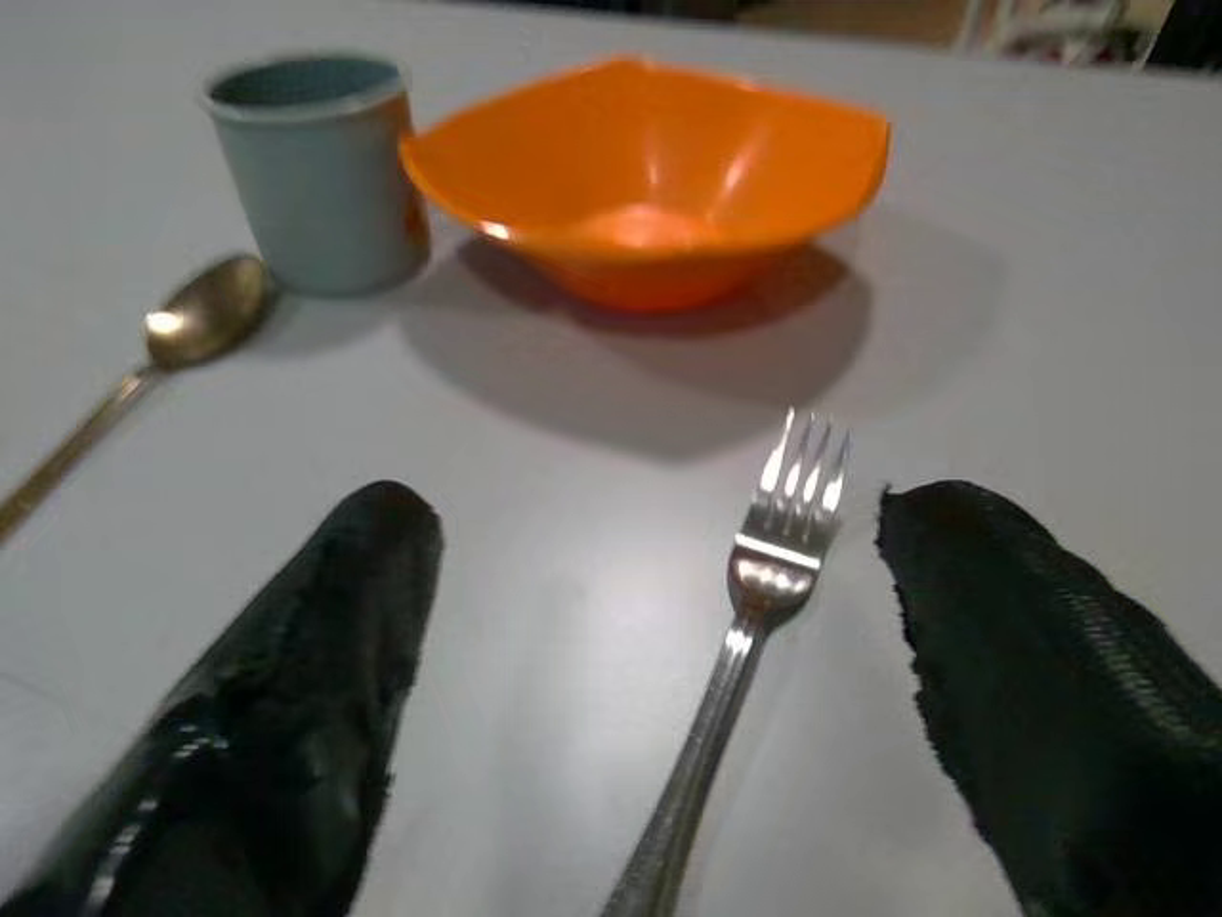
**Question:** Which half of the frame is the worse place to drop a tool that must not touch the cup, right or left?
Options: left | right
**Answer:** left

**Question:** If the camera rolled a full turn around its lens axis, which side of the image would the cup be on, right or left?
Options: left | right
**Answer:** left

